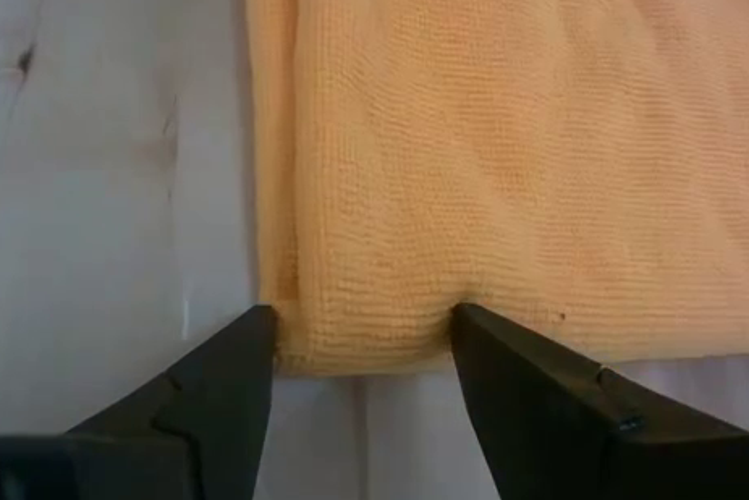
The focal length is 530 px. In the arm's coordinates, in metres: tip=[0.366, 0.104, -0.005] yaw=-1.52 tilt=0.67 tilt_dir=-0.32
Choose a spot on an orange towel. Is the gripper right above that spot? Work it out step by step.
Orange towel: pixel (544, 99)
Spot straight below the gripper: (365, 321)
Gap right in the picture ≈ 0.055 m
Gap up in the picture ≈ 0.061 m
Picture right, in the arm's axes = (cos(yaw), sin(yaw)) = (cos(-1.52), sin(-1.52)) = (0.051, -0.999)
Picture up, in the arm's axes = (-sin(yaw), cos(yaw)) = (0.999, 0.051)
Move = gap right × picture right + gap up × picture up = 0.055 × (0.051, -0.999) + 0.061 × (0.999, 0.051) = (0.064, -0.052) m
New position = tip + move = (0.366, 0.104) + (0.064, -0.052) = (0.430, 0.052) m
Length of the move = √(0.064² + (-0.052)²) = 0.082 m
Lined up (within 0.02 m)? 0.082 ≥ 0.02, so no
